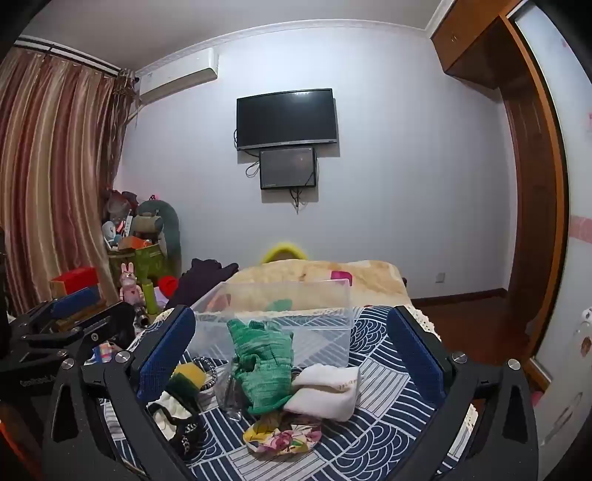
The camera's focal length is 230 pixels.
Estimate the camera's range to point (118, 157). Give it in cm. 167.0
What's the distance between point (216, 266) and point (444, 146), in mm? 1827
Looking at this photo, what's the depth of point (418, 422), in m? 0.155
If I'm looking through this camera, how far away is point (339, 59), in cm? 134.8
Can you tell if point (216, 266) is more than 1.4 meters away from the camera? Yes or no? no
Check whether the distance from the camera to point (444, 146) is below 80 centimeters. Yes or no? no
